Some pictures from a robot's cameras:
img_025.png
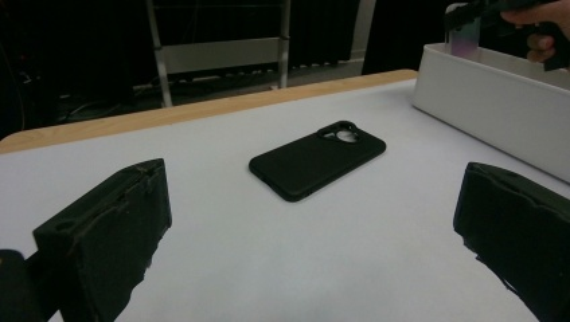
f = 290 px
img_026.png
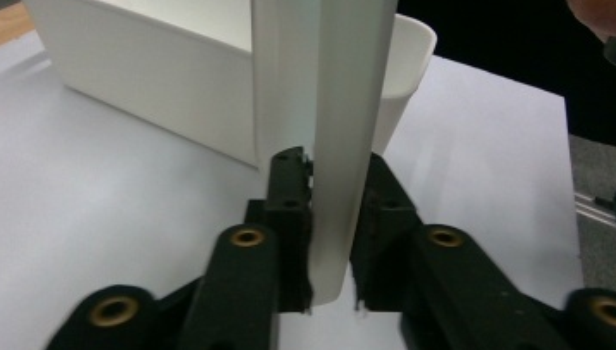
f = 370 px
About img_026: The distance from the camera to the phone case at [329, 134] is 0.068 m.
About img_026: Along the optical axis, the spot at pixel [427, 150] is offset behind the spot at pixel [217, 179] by 0.053 m.
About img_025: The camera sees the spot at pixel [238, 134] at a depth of 0.380 m.
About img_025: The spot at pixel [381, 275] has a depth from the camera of 0.222 m.
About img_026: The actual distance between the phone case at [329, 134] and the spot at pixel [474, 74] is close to 0.389 m.
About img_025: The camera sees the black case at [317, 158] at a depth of 0.328 m.
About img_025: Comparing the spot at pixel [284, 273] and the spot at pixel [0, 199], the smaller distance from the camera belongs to the spot at pixel [284, 273].
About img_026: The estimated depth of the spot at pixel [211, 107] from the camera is 0.236 m.
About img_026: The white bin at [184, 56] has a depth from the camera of 0.213 m.
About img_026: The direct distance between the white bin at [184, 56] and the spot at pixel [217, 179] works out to 0.085 m.
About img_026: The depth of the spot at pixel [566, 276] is 0.247 m.
